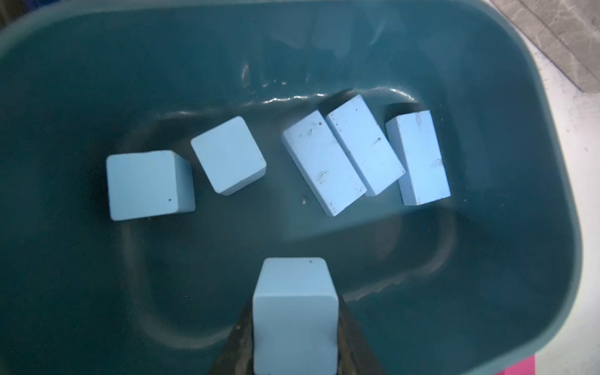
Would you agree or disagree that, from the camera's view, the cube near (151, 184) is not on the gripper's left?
disagree
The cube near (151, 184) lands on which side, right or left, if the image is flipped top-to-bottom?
left
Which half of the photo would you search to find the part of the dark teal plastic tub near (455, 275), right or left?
right
